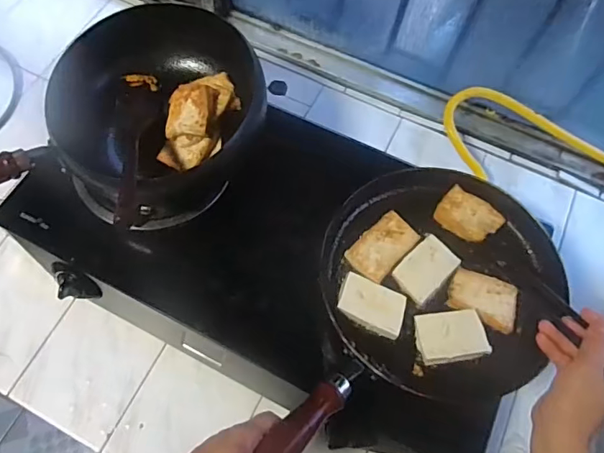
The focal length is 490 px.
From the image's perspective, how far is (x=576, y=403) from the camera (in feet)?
1.447

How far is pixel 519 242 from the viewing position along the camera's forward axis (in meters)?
0.640

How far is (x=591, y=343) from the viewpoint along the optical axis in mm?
465

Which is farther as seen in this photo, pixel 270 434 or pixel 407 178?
pixel 407 178

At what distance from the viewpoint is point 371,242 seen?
2.052 ft

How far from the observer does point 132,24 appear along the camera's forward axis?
0.676m

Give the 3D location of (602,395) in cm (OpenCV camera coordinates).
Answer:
(25.6, 14.5, 44.1)

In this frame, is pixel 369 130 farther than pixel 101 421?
Yes

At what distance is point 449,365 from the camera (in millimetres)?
611

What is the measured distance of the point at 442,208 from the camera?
0.656 m

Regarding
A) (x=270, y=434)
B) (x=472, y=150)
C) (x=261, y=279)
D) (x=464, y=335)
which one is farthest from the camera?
(x=472, y=150)

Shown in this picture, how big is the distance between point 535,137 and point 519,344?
38.5cm

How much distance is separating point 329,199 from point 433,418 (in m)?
0.297

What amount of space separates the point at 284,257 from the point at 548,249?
1.057 ft

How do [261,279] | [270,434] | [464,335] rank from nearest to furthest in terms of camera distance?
[270,434]
[464,335]
[261,279]

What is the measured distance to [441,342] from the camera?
1.907 feet

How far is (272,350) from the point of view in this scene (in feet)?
2.075

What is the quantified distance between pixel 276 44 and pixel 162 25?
21.2cm

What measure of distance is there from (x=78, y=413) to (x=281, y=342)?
11.05 inches

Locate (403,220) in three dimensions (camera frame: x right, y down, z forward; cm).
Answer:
(12.9, -0.8, 64.5)

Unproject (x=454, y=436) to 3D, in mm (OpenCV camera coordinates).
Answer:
(176, 244, 587)

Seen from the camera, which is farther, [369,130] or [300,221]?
[369,130]

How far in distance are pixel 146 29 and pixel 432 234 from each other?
0.490 metres
